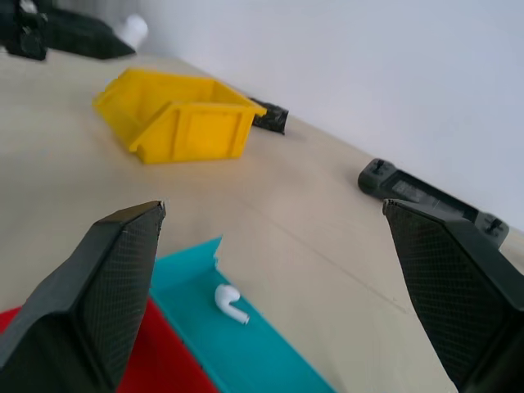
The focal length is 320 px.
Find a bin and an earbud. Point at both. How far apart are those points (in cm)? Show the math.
Bin: pixel (168, 118), depth ≈ 38.5 cm
Earbud: pixel (226, 294), depth ≈ 24.6 cm
Offset in the image plane ≈ 18.8 cm
Depth offset = 38.5 - 24.6 = 13.9 cm
Straight-line distance = √(offset in the image plane² + depth offset²) = √(18.8² + 13.9²) = 23.4 cm
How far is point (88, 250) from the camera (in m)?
0.065
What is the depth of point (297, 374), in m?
0.224
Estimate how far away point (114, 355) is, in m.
0.066
